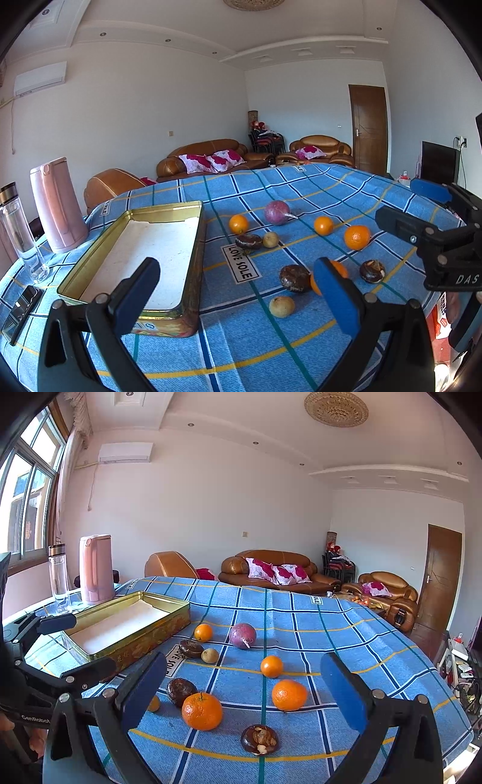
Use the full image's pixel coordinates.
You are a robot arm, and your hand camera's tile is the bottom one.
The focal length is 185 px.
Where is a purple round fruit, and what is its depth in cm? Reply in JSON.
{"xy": [242, 635], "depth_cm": 33.1}
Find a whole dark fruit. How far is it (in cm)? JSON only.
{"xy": [181, 691], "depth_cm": 20.0}
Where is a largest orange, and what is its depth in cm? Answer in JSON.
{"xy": [202, 711], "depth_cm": 16.4}
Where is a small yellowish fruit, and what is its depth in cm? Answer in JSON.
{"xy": [210, 655], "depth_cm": 29.0}
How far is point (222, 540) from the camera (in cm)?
282.6
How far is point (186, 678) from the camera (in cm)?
25.3
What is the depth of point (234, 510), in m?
2.77
